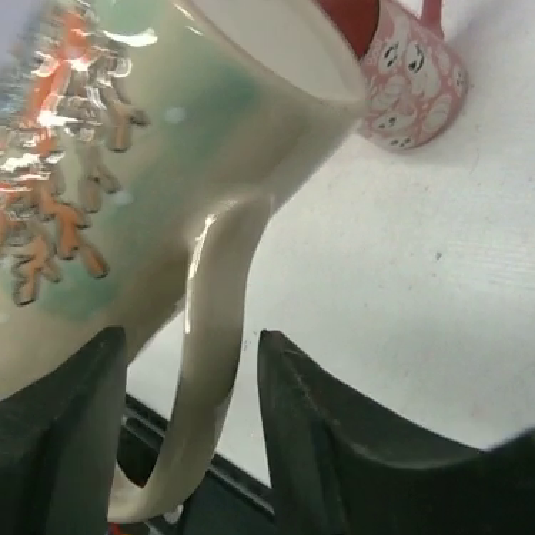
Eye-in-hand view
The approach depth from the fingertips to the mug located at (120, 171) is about 0.5 inches.
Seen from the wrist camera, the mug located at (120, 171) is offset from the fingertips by 0.6 inches to the left.
